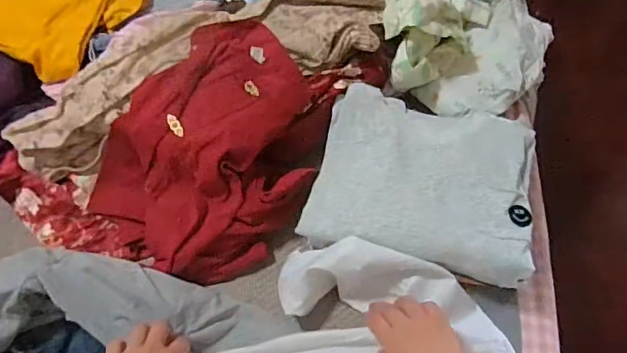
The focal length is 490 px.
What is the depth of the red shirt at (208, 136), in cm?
67.2
